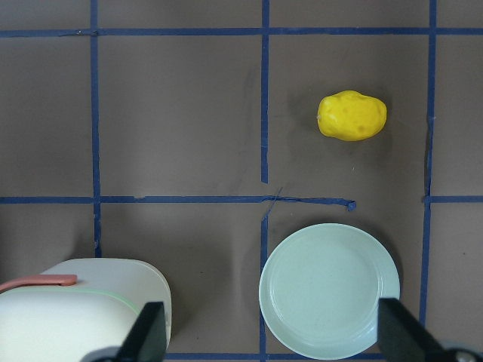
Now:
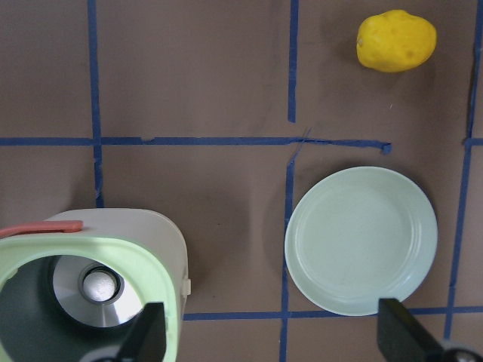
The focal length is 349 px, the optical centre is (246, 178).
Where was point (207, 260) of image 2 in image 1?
[190, 305]
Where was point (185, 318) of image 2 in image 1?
[171, 357]
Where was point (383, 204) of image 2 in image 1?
[349, 256]
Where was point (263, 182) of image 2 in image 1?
[240, 235]
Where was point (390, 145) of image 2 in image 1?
[354, 202]
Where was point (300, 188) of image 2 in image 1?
[273, 241]
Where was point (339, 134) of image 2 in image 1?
[307, 193]
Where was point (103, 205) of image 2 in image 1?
[100, 254]
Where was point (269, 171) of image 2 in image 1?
[245, 226]
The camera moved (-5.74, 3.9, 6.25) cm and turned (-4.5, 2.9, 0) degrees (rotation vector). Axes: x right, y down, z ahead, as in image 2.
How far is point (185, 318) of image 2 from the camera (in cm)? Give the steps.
Match in image 1: (171, 357)
Lens distortion: small
With the camera's turn undone = (171, 357) rotated by (4.5, -2.9, 0) degrees = (155, 326)
Parallax in x = 155 - 185 = -30 px
Pixels from centre = 155 - 246 = -91 px
Depth = (focal length * move right - pixels from centre * move ahead) / parallax = (349 * (-5.74) - (-91) * 6.25) / (-30) = (-2003.26 - (-568.75)) / (-30) = -1434.51 / (-30) = 47.8 cm
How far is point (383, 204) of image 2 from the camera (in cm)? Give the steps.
Match in image 1: (349, 256)
Lens distortion: small
With the camera's turn undone = (349, 256) rotated by (4.5, -2.9, 0) degrees = (329, 227)
Parallax in x = 329 - 383 = -54 px
Pixels from centre = 329 - 246 = 83 px
Depth = (focal length * move right - pixels from centre * move ahead) / parallax = (349 * (-5.74) - 83 * 6.25) / (-54) = (-2003.26 - 518.75) / (-54) = -2522.01 / (-54) = 46.7 cm
